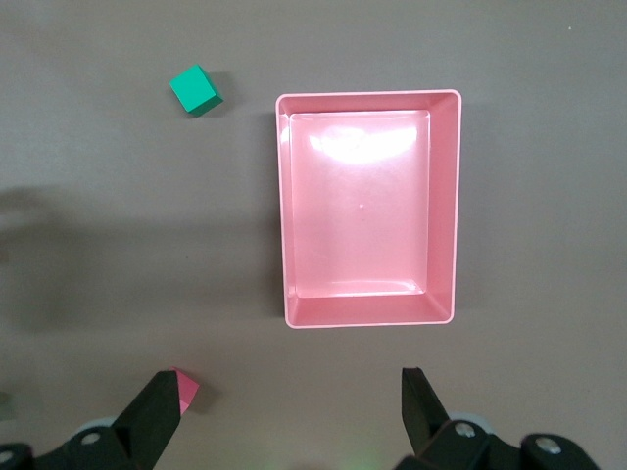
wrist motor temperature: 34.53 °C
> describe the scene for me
A pink rectangular container sits empty on a plain grey surface, with a green block off to its upper left. Two black gripper fingers come in from the bottom edge, and a pink block is partly hidden behind the left one. Soft shadows fall across the left side of the surface.
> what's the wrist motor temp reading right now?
The wrist motor temperature reads 34.53 °C.
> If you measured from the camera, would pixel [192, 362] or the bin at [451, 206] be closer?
the bin at [451, 206]
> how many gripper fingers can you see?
two black fingers
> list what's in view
A pink container, a green block, a partly hidden pink block and two black gripper fingers on a grey surface.
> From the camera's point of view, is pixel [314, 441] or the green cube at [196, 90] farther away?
pixel [314, 441]
